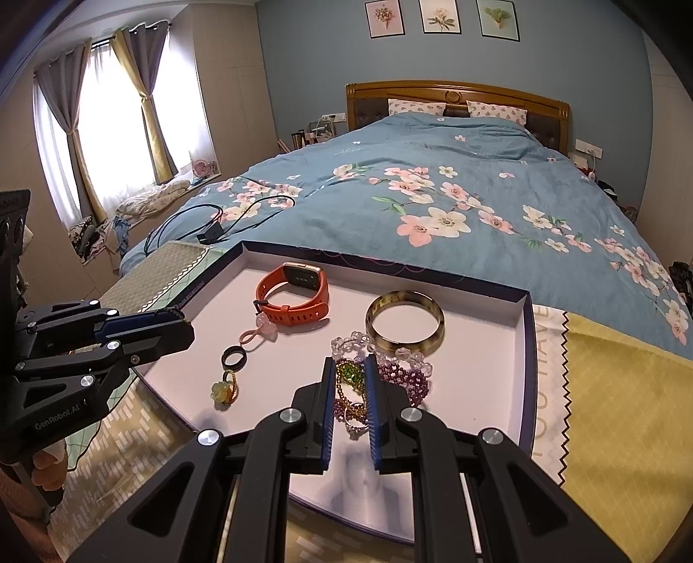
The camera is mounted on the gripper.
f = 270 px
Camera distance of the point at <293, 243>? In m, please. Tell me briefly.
0.456 metres from the camera.
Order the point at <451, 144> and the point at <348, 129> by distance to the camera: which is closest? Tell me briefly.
The nearer one is the point at <451, 144>.
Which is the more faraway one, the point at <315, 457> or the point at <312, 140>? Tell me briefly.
the point at <312, 140>
